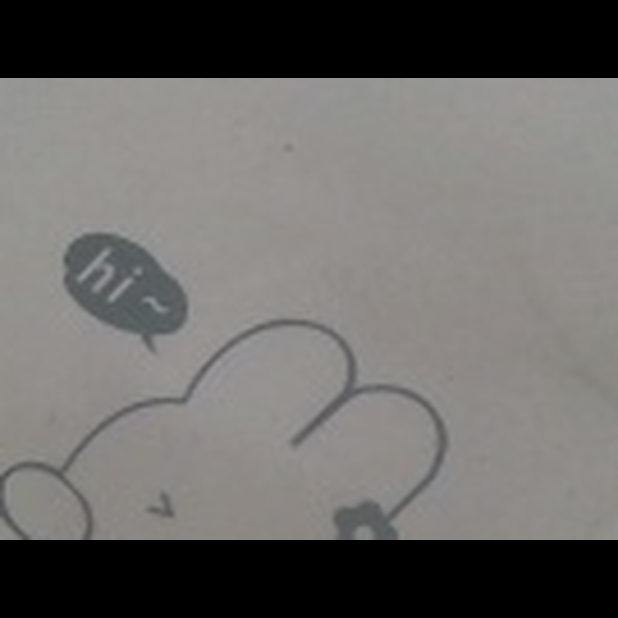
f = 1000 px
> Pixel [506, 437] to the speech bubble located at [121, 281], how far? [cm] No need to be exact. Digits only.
8
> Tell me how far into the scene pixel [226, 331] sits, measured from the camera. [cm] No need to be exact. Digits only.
20
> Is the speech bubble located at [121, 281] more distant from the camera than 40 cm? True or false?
false
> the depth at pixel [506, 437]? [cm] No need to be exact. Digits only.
19
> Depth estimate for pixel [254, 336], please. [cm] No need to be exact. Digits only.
20
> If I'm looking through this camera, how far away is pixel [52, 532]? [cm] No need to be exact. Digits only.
18
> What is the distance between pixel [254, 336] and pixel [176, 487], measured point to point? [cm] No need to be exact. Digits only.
4
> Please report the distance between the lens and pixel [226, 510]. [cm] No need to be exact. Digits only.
18
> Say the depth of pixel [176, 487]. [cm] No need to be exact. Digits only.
18
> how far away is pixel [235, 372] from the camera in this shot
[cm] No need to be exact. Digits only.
19
